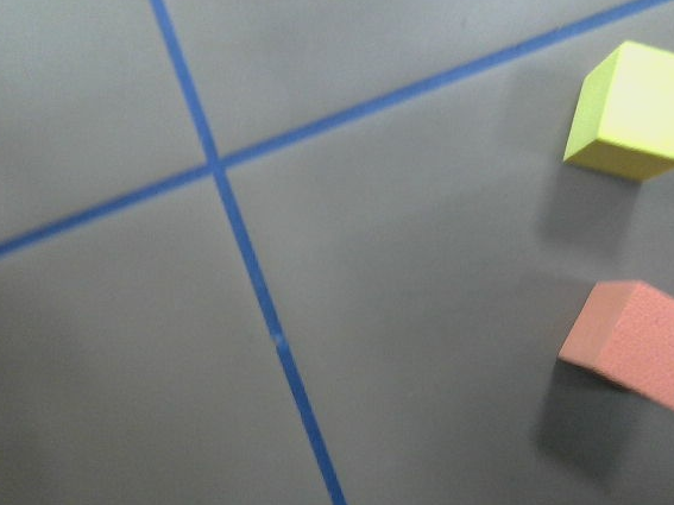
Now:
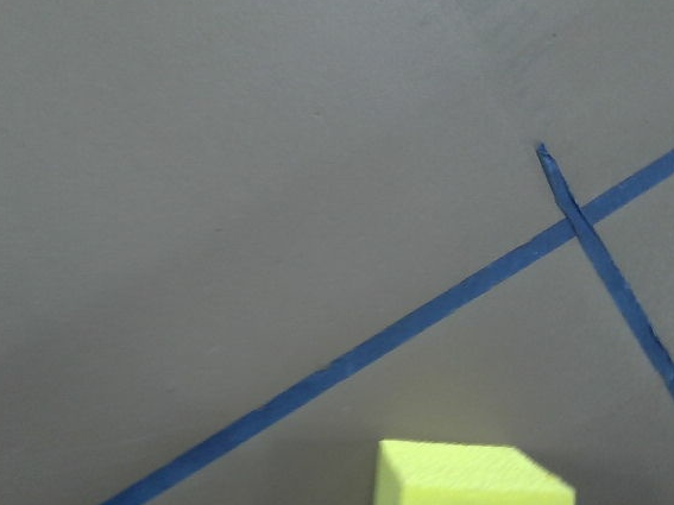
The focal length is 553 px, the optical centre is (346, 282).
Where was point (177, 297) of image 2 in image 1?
out of view
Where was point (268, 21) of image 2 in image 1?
out of view
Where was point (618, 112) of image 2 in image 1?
out of view
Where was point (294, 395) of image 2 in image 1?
[538, 42]
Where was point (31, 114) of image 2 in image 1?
out of view
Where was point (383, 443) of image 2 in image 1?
[589, 75]
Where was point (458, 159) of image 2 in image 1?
out of view
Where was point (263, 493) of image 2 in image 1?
[508, 96]
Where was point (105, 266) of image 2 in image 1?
out of view
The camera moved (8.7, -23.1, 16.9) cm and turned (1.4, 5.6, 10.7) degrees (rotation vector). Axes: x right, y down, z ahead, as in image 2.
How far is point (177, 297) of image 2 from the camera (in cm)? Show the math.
In image 1: out of view, so can't triangulate
Estimated depth ~ 23.9 cm
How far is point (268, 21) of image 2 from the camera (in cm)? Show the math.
In image 1: out of view, so can't triangulate
Estimated depth ~ 24.7 cm
